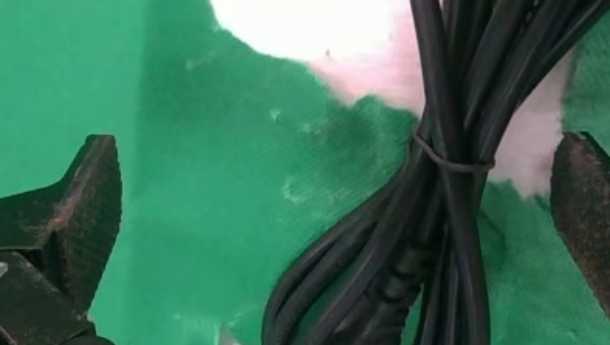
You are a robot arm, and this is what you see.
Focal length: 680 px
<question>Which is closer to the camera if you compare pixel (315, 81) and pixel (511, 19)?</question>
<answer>pixel (511, 19)</answer>
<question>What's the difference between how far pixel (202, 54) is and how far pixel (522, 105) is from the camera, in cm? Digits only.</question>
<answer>2.6</answer>
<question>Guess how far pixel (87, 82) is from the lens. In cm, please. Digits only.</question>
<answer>21.7</answer>
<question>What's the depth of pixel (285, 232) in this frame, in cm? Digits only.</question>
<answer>21.1</answer>
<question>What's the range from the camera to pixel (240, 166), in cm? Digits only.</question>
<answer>20.9</answer>
